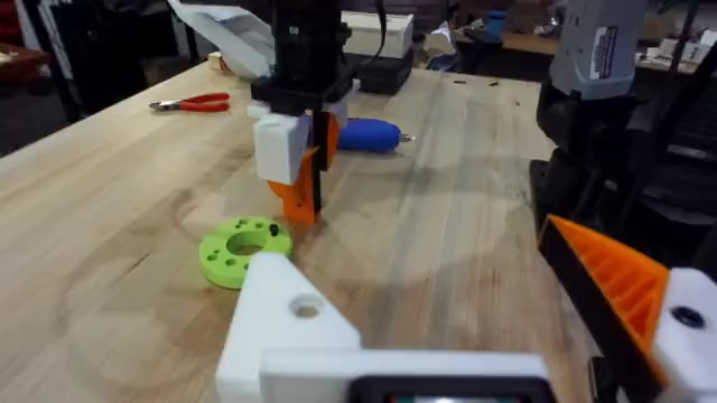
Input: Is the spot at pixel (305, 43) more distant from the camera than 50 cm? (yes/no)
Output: No.
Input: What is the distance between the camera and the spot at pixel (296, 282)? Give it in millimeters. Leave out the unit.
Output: 144
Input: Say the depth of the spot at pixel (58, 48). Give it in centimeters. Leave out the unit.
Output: 238
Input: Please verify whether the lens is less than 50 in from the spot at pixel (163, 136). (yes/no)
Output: Yes.
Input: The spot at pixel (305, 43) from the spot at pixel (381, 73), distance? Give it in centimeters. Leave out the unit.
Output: 48
